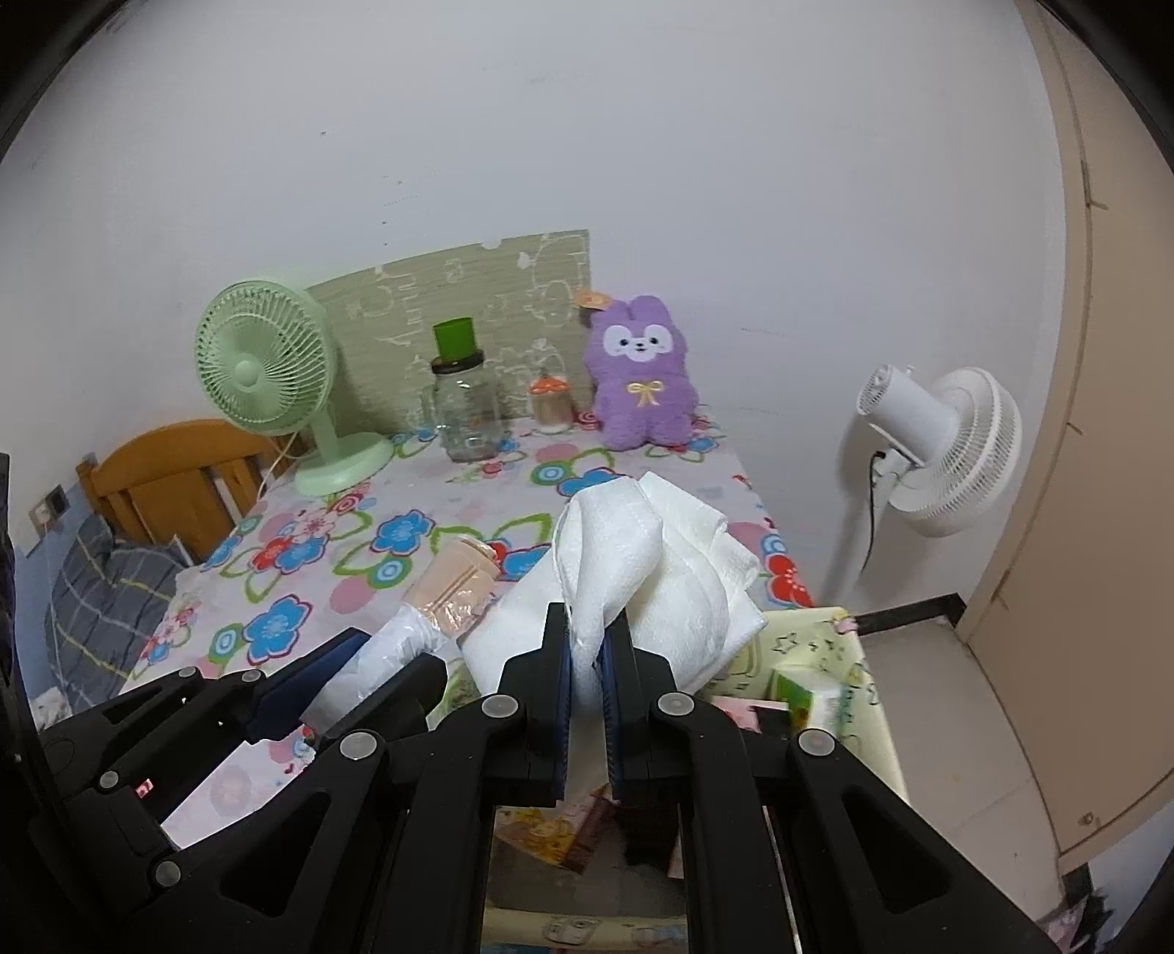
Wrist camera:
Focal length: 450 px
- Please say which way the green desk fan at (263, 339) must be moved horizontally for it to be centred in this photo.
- right
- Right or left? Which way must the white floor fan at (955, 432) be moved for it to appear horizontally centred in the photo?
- left
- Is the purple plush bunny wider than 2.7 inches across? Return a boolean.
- true
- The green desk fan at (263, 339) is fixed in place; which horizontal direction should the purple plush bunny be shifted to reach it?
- left
